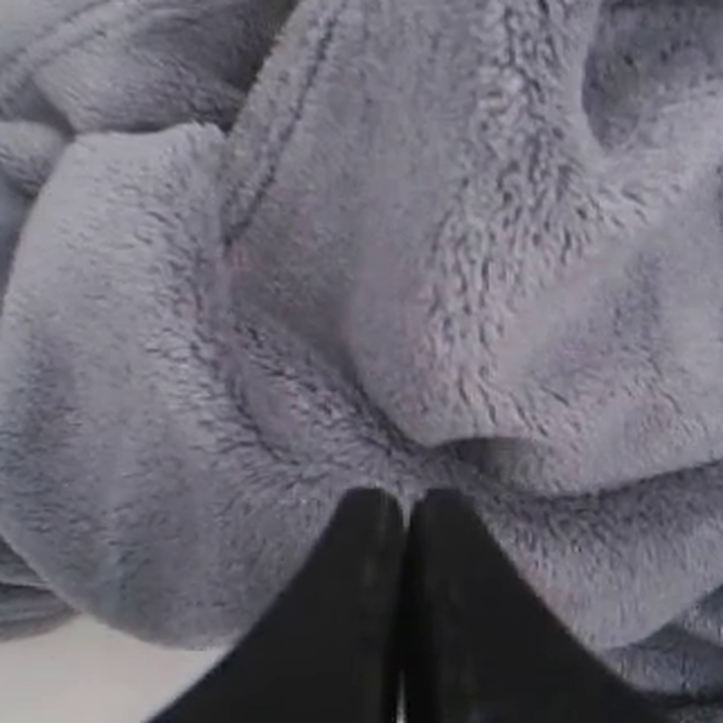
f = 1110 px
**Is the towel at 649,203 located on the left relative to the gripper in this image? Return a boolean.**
False

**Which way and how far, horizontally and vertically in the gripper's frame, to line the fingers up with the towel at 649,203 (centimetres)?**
3.3 centimetres to the right, 3.7 centimetres up.

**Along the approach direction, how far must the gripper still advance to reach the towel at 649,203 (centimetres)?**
4.0 centimetres.

